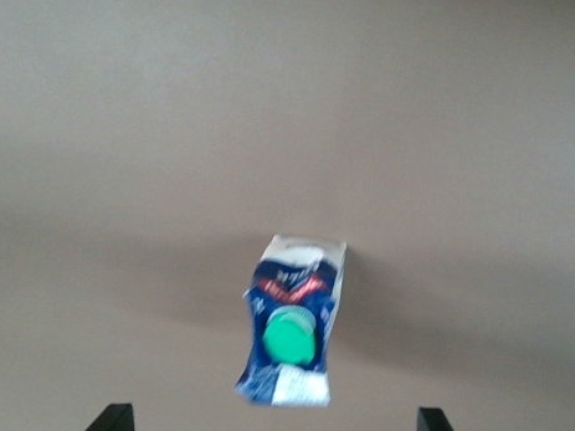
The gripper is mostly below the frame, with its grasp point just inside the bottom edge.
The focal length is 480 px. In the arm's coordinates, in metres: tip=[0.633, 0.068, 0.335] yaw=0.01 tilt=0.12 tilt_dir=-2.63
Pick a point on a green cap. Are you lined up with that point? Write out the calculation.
Green cap: at (288, 338)
Where the gripper would land: (319, 291)
Gap right in the image ≈ -0.017 m
Gap up in the image ≈ -0.023 m
Image right, in the arm's axes = (cos(yaw), sin(yaw)) = (cos(0.01), sin(0.01)) = (1.000, 0.010)
Image up, in the arm's axes = (-sin(yaw), cos(yaw)) = (-0.010, 1.000)
Move = gap right × image right + gap up × image up = -0.017 × (1.000, 0.010) + (-0.023) × (-0.010, 1.000) = (-0.017, -0.023) m
Goal = tip + move = (0.633, 0.068) + (-0.017, -0.023) = (0.616, 0.045) m
Length of the move = √((-0.017)² + (-0.023)²) = 0.029 m
Lined up (within 0.02 m)? 0.029 ≥ 0.02, so no
